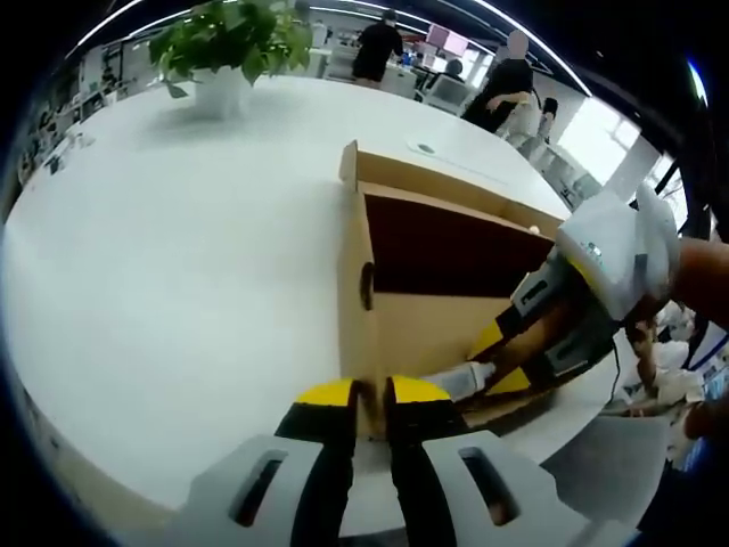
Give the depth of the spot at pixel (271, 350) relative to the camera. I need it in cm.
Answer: Roughly 16.8 cm.
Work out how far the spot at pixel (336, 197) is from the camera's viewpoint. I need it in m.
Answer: Looks like 0.294 m.
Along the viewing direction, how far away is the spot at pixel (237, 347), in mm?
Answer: The camera is 160 mm from the spot at pixel (237, 347).
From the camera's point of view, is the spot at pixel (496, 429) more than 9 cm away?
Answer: yes
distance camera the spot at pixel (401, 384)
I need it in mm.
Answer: Roughly 97 mm.
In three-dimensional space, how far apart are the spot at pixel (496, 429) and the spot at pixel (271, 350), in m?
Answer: Around 0.217 m.
